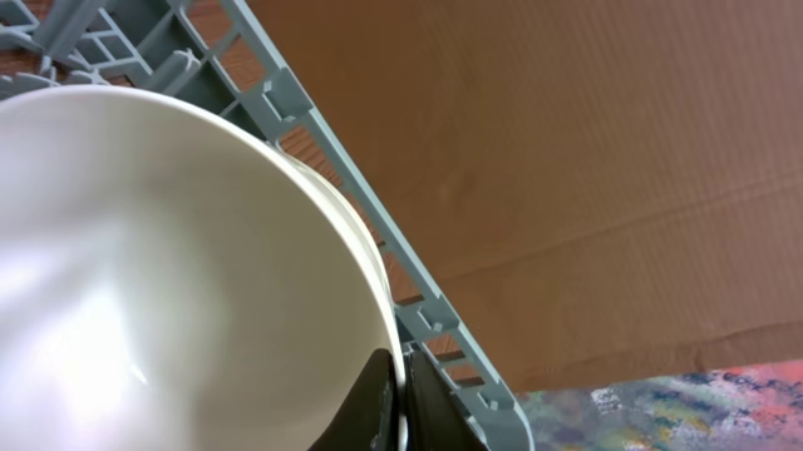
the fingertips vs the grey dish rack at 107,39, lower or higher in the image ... lower
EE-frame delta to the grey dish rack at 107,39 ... 17.8 cm left, then 7.2 cm up, then 19.6 cm forward
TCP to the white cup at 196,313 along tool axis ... 4.1 cm
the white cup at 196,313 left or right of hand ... left
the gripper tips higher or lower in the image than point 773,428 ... higher
